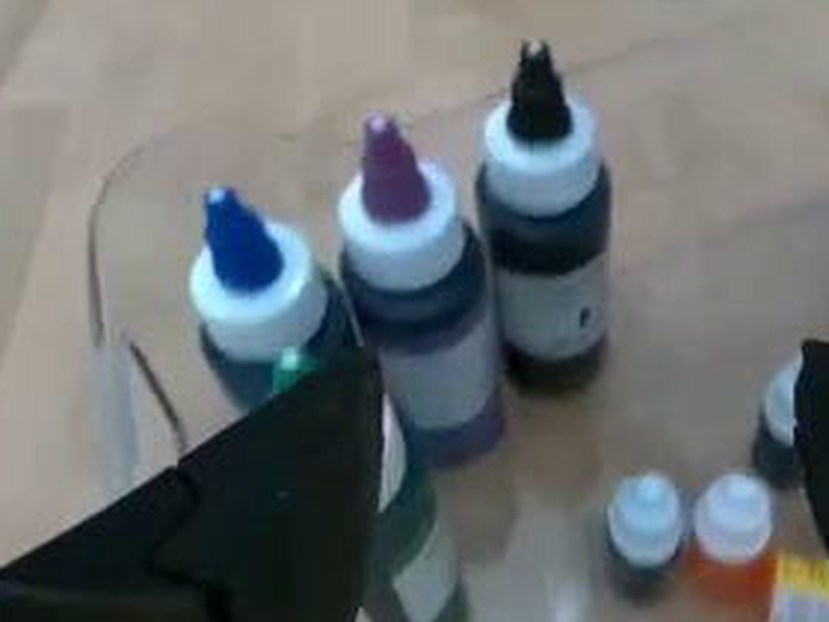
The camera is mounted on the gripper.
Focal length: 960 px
Is it accurate to tell a viewer of this photo that the small blue-tipped bottle at (264, 297) sits on the right side of the tiny orange bottle at (732, 546)?
Answer: No
Which way could the small blue-tipped bottle at (264, 297) slide in the image and risk hitting the tiny orange bottle at (732, 546), right or left?
Answer: Right
To look directly at the small dark bottle at (540, 188), should a person facing the camera head-on turn right or left?
Answer: Left
